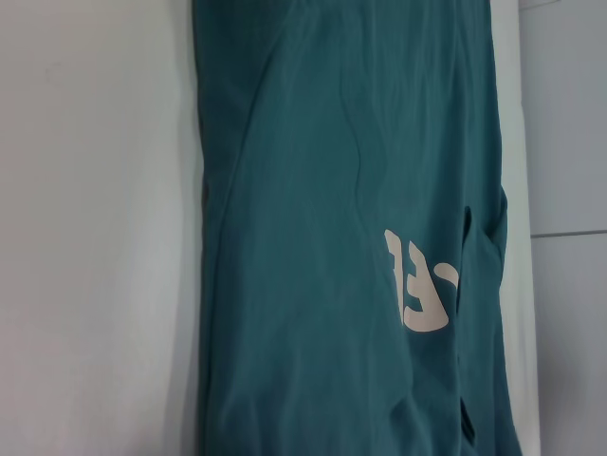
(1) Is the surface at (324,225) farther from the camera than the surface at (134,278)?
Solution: yes
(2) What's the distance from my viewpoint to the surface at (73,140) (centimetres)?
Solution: 13
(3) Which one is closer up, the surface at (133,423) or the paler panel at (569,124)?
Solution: surface at (133,423)
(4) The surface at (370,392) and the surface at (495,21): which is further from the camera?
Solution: surface at (495,21)
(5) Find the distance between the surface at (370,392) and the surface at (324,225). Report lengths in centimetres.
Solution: 8
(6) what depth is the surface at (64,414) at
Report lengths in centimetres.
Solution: 13
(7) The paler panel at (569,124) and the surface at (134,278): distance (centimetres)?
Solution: 89
